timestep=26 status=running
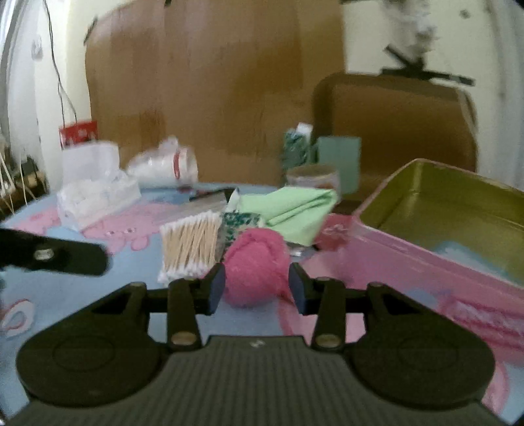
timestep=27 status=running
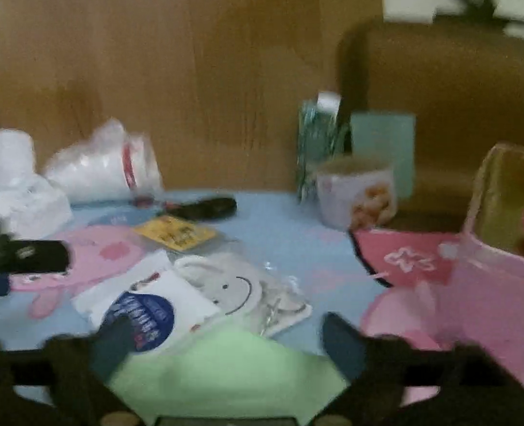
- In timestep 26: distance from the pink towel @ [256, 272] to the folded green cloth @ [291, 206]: 0.114 m
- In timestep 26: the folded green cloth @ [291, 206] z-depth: 0.262 m
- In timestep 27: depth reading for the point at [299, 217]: 0.376 m
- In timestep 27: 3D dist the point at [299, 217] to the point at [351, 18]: 0.285 m
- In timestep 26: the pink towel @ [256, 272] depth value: 0.166 m
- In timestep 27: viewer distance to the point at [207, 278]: 0.241 m
